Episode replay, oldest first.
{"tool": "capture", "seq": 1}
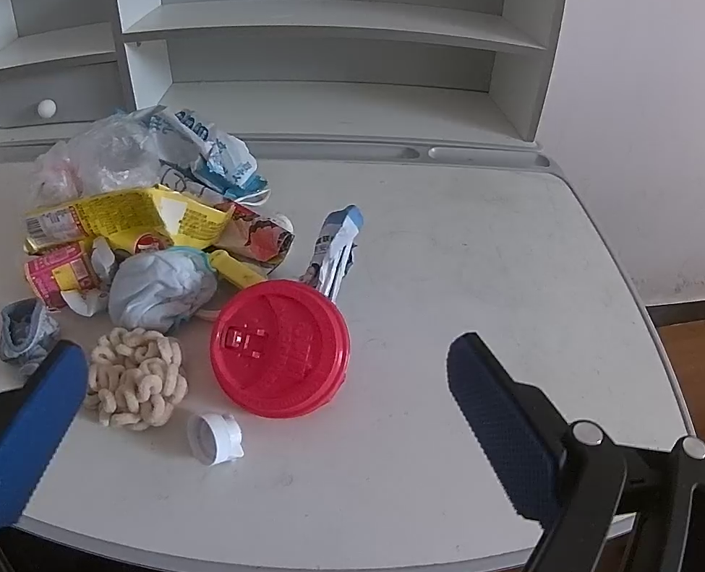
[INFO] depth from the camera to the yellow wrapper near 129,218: 26 cm
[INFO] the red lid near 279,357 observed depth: 24 cm
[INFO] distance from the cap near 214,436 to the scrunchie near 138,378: 5 cm
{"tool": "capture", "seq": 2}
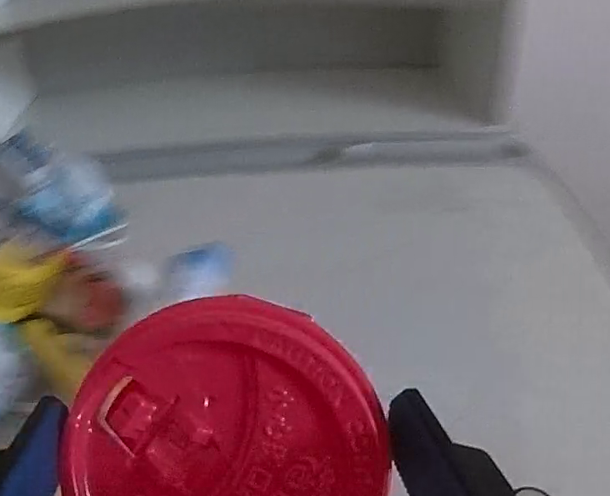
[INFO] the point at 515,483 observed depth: 20 cm
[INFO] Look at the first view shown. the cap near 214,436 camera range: 21 cm
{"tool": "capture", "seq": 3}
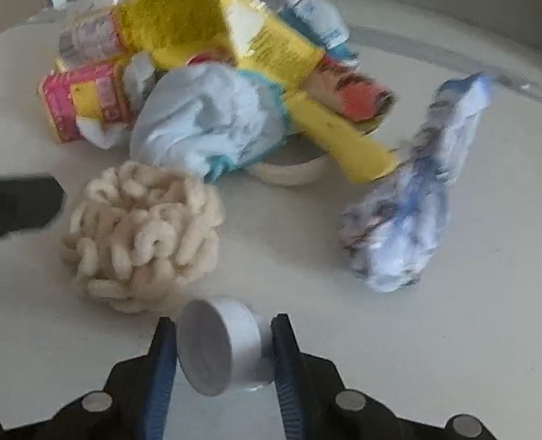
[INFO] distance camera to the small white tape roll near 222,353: 10 cm
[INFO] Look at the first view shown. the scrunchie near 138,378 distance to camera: 22 cm
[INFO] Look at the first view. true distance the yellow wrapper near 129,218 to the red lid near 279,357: 14 cm
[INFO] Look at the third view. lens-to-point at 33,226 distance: 11 cm
